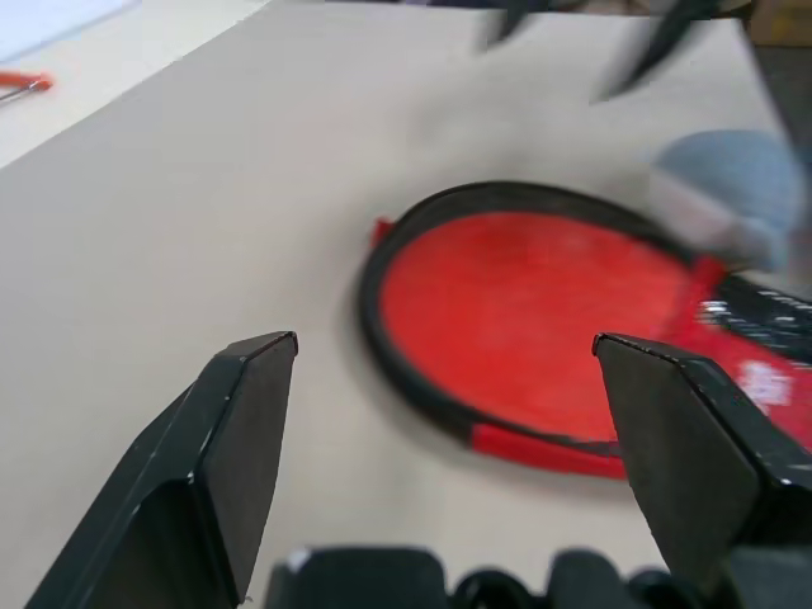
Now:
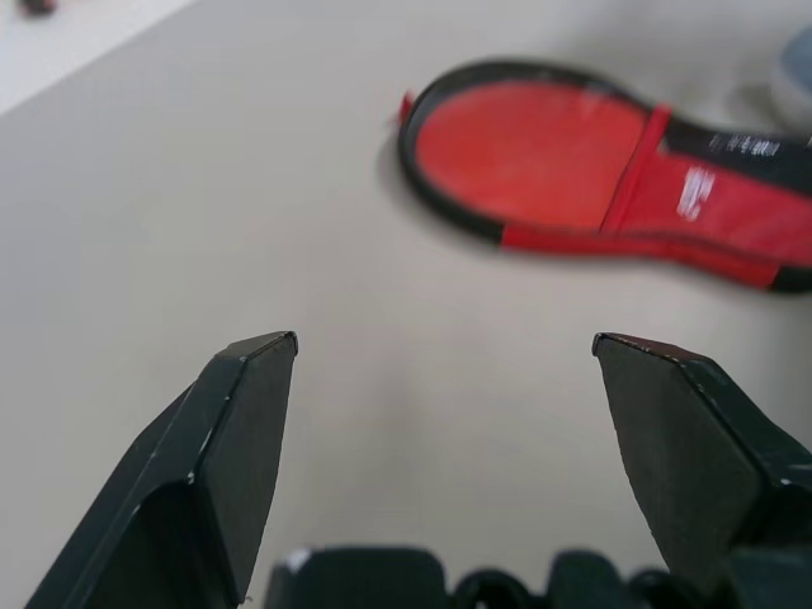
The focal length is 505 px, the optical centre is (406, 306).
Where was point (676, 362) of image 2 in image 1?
on the gripper
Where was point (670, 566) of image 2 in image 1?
on the gripper
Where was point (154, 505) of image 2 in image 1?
on the gripper
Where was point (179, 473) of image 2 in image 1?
on the gripper
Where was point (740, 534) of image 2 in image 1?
on the gripper
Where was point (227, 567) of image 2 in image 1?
on the gripper
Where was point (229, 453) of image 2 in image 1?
on the gripper
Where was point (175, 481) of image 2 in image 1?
on the gripper
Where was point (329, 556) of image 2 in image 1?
on the gripper
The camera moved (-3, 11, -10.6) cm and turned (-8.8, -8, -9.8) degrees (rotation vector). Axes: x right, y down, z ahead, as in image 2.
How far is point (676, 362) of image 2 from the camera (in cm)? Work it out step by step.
Same point in image 1: it moves with the camera, so can't triangulate
Depth by eye ~ 7.6 cm
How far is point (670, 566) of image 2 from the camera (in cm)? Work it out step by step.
Same point in image 1: it moves with the camera, so can't triangulate
Depth by eye ~ 7.5 cm
